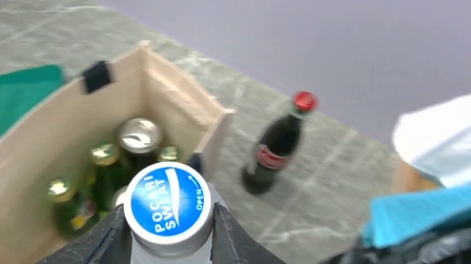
[request] Reading the image from its left edge, does the dark bottle at 276,147 come later than the blue cap at 168,204?
[reply] Yes.
[request] Which of the blue cap at 168,204 or the dark bottle at 276,147 has the larger y coordinate if y increases downward in the image?
[reply] The blue cap.
[request] If you rotated the image a full 360 degrees, which side of the red cap at 305,101 would the blue cap at 168,204 be on, left or right?
[reply] Left.
